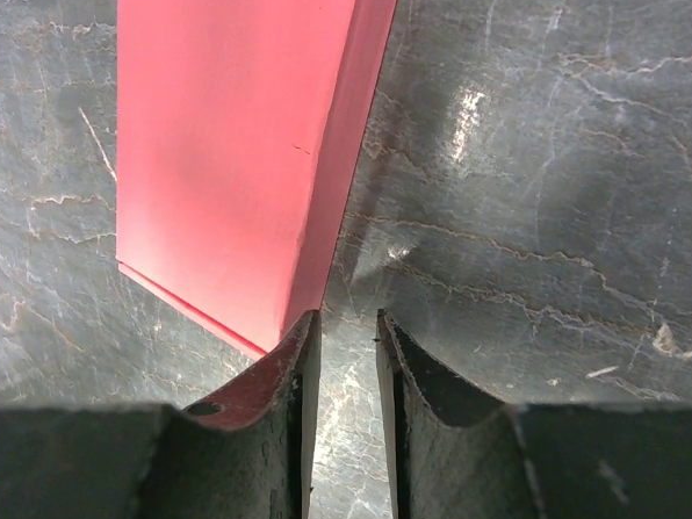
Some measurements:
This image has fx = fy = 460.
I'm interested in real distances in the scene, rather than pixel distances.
The estimated distance from the spot at pixel (245,175) to the spot at pixel (519,201) is 8.3 centimetres.
The Euclidean distance from the spot at pixel (629,197) to the spot at pixel (13,390) measures 44.4 centimetres.
Between the spot at pixel (14,57) and the spot at pixel (49,294), the one that lies farther from the camera is the spot at pixel (49,294).
The 3D distance between the spot at pixel (143,485) and the spot at pixel (14,57) comes to 26.8 centimetres.
